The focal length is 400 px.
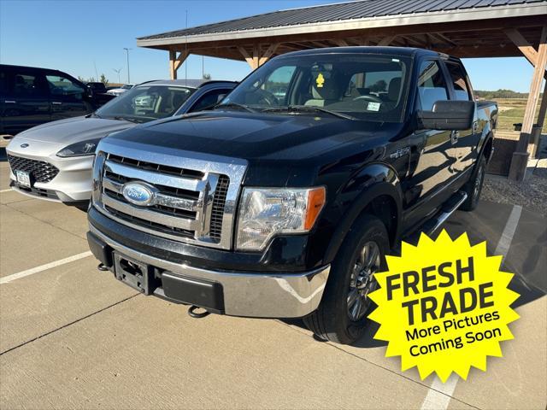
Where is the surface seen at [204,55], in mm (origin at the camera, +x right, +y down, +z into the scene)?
(-2507, -5466, 14625)

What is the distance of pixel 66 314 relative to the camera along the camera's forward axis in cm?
286

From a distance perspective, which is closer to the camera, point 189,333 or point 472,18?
point 189,333

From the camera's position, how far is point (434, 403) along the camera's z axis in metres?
2.16

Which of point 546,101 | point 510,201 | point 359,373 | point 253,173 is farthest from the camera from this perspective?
point 546,101

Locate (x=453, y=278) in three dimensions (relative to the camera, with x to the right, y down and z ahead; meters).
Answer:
(1.16, 0.48, 2.59)

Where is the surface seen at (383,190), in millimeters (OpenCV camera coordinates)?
(664, -85, 2428)

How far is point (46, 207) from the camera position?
17.2 ft

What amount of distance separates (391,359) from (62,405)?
6.17 feet

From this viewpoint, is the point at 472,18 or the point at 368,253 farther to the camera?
the point at 472,18

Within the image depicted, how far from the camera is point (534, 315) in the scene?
302 cm

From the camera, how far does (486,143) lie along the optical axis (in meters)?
5.48

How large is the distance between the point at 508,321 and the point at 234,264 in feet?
6.33

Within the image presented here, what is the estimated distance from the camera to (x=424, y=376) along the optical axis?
2.38 metres

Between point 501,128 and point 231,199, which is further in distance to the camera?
point 501,128

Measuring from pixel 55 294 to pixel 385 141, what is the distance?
271cm

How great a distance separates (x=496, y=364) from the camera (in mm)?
2492

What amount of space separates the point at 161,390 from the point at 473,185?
473 cm

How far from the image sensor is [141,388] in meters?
2.20

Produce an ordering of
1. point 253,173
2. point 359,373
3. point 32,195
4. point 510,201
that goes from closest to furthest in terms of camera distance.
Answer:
point 253,173 < point 359,373 < point 32,195 < point 510,201

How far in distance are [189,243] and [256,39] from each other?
10.2 meters

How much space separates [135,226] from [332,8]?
11171mm

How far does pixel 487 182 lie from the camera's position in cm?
757
